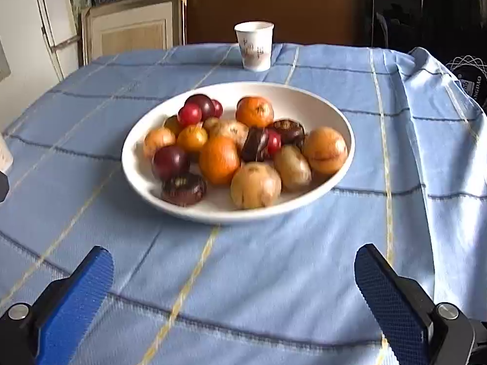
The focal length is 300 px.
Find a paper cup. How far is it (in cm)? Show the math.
Pixel: (253, 36)
Edge pixels: (239, 46), (271, 46)
Apparent size = 271 - 239 = 32 px
True size ≈ 5.9 cm
Distance = focal length · true size / apparent size = 300 · 5.9 / 32 = 55.3 cm
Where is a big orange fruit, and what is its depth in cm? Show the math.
Pixel: (218, 162)
Edge pixels: (219, 136), (219, 185)
Apparent size = 185 - 136 = 49 px
True size ≈ 4.6 cm
Distance = focal length · true size / apparent size = 300 · 4.6 / 49 = 28.2 cm
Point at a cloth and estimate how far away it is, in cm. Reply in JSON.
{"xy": [251, 330], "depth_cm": 19.5}
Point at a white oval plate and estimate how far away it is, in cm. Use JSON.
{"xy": [297, 104], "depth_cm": 39.5}
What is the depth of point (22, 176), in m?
0.367
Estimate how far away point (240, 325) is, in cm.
19.9
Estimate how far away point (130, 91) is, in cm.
54.1
